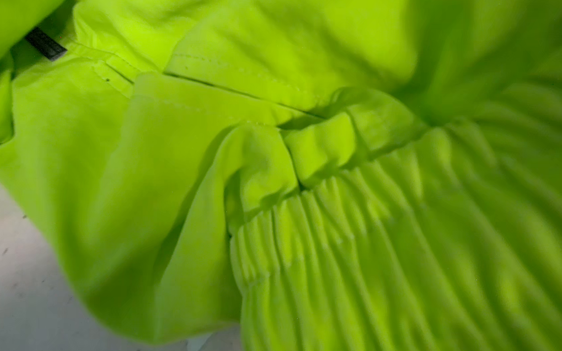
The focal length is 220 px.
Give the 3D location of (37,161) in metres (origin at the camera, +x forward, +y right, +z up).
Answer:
(0.125, -0.141, 0.008)

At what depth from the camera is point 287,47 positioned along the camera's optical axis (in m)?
0.094

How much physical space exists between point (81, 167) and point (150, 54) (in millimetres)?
75

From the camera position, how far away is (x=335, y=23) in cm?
8.1

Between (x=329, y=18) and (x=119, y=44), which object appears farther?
(x=119, y=44)

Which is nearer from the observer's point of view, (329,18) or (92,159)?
(329,18)

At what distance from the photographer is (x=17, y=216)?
135 mm

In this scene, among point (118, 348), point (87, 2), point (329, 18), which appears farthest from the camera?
point (87, 2)

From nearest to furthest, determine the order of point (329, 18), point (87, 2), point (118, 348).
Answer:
point (329, 18) < point (118, 348) < point (87, 2)

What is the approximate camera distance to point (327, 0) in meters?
0.079

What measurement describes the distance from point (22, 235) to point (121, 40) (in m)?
0.130

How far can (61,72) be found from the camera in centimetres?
14.8

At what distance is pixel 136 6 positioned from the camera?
0.427 feet

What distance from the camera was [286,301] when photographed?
3.14 inches

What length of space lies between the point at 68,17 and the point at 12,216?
13.2 centimetres

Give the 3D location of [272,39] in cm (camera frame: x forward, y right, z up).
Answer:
(9.4, -0.4, 5.2)

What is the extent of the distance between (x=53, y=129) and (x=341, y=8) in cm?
16.6

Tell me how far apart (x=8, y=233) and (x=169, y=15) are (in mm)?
160

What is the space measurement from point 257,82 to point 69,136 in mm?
119

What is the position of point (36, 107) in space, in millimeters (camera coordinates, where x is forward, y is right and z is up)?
(137, -153, 40)

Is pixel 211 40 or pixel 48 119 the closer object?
pixel 211 40

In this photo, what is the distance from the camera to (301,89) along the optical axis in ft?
0.333

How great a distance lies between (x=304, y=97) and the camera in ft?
0.335
